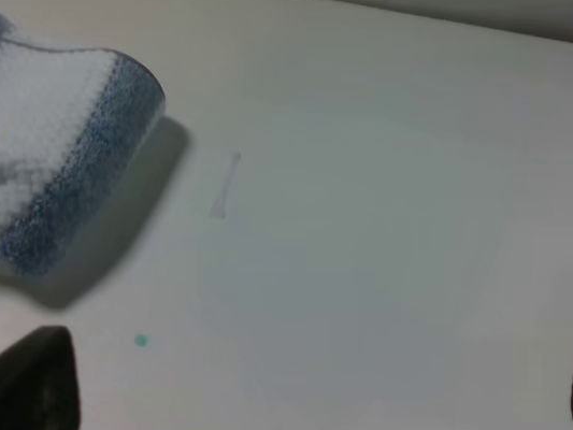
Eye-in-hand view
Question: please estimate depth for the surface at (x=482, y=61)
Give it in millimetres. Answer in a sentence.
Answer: In this image, the depth of the surface at (x=482, y=61) is roughly 607 millimetres.

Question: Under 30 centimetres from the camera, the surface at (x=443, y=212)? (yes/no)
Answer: No.

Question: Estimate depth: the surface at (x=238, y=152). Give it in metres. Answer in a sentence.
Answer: Measured from the camera, the surface at (x=238, y=152) is 0.510 metres away.

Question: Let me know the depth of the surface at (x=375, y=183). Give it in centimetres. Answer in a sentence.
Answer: In camera coordinates, the surface at (x=375, y=183) has a depth of 49.7 centimetres.

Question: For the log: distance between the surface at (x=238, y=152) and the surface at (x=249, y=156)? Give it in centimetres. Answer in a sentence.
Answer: The direct distance between the surface at (x=238, y=152) and the surface at (x=249, y=156) works out to 1.0 centimetres.

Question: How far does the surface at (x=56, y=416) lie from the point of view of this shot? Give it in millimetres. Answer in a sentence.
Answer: Along the camera's viewing axis, the surface at (x=56, y=416) is 111 millimetres out.

